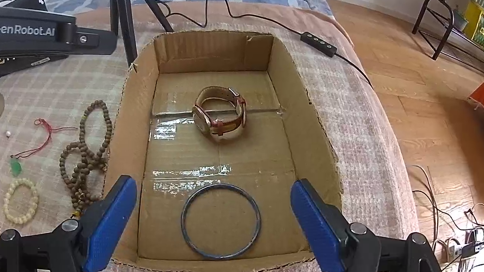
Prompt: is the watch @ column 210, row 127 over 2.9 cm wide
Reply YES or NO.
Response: YES

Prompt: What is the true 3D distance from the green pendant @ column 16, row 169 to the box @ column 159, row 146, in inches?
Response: Roughly 7.9 in.

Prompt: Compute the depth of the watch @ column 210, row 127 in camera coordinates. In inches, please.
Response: 9.4 in or so.

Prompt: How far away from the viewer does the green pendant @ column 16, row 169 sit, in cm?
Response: Estimated at 22.2 cm.

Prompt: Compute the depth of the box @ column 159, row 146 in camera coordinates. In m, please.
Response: It's 0.248 m away.

